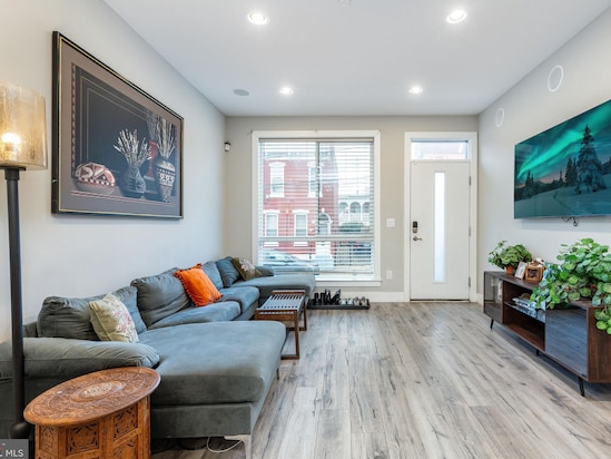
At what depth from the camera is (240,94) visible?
152 inches

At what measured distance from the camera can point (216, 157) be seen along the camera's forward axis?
437 centimetres

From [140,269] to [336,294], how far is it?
8.68 feet

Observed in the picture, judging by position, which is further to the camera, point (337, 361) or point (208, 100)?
point (208, 100)

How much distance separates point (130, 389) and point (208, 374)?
35cm

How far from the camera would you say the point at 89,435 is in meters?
1.18

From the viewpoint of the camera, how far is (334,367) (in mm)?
2576

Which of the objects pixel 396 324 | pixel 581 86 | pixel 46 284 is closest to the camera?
pixel 46 284

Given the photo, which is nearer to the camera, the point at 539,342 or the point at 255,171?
the point at 539,342

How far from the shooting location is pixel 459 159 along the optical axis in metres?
4.58

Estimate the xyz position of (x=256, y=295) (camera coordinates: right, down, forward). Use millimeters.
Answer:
(-553, 745, 3497)

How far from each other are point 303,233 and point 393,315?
5.81 ft

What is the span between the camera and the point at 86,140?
205 centimetres

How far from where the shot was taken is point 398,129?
15.1 feet

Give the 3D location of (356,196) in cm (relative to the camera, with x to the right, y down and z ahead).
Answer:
(79, -51, 476)

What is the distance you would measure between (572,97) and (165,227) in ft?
13.0

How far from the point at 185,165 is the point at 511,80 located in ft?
12.5

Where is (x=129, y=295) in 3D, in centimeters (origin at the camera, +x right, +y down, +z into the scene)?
(-127, 48, 224)

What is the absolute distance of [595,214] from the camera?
7.64 ft

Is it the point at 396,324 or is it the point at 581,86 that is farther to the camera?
the point at 396,324

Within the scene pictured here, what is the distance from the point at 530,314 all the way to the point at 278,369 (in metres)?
2.28

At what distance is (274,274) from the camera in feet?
14.6

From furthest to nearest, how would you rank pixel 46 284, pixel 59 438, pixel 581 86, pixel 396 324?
1. pixel 396 324
2. pixel 581 86
3. pixel 46 284
4. pixel 59 438
